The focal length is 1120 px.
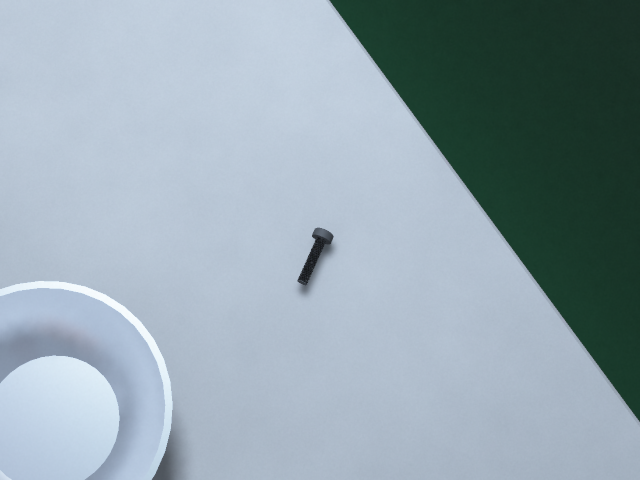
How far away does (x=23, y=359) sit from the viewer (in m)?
0.493

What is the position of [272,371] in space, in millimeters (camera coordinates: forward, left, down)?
(497, 21, 58)

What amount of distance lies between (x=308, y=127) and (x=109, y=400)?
0.157 meters

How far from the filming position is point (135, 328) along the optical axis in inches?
18.52

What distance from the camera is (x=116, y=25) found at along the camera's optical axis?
0.548m

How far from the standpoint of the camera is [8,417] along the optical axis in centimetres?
48.6

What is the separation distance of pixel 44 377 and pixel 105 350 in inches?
1.17

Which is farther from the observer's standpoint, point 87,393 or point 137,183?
point 137,183

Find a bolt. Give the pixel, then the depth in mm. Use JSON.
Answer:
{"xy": [315, 253], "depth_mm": 506}

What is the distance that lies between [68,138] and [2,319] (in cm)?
9.7

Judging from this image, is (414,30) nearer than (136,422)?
No

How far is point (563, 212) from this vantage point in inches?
34.82

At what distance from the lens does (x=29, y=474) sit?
47.9cm

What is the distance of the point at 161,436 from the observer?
0.456 m

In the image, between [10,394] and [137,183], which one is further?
[137,183]

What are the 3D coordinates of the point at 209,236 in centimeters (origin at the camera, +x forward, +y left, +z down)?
(51.6, 5.1, -0.2)

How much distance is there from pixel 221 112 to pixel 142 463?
171 mm

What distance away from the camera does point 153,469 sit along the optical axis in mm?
452
